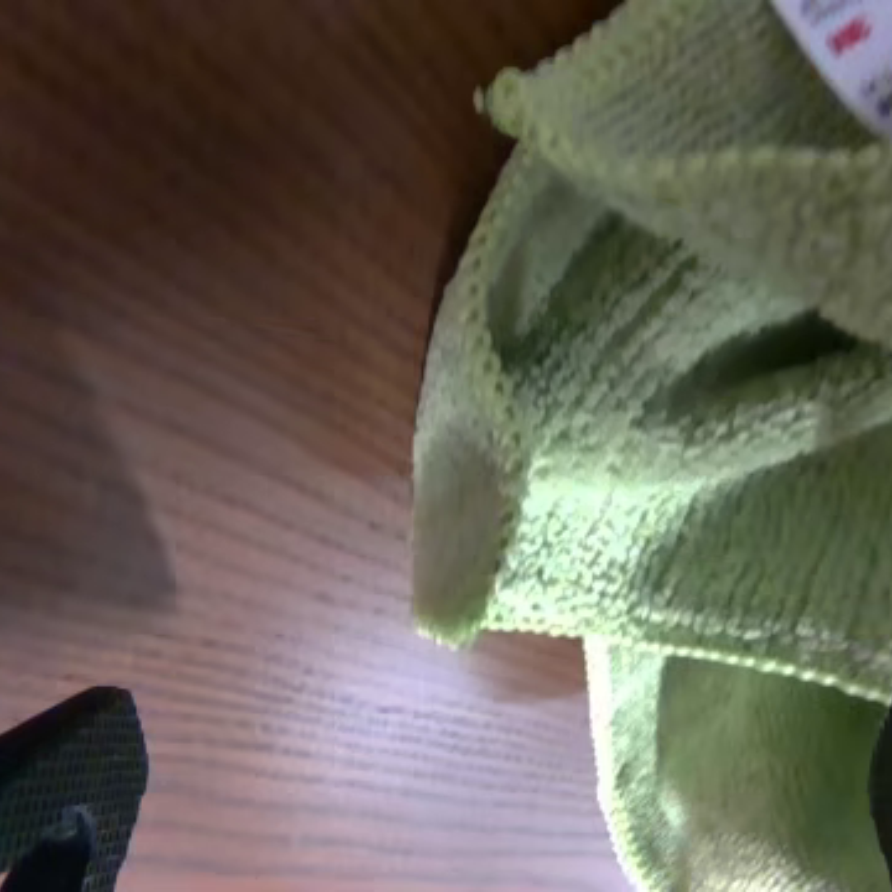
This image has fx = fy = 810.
<question>Quick check: fingertips to the green cloth at 853,417, along the approach axis, how far (meters)? A rough figure will do.</question>
<answer>0.03 meters.</answer>
<question>lateral offset of the green cloth at 853,417 from the end effector's fingertips. [meters] A rough figure will do.</question>
<answer>0.05 meters right.</answer>
<question>Compute the up-down displacement of the green cloth at 853,417 from the gripper's pointing axis in the gripper's frame. [meters] A rough figure will do.</question>
<answer>0.03 meters up.</answer>
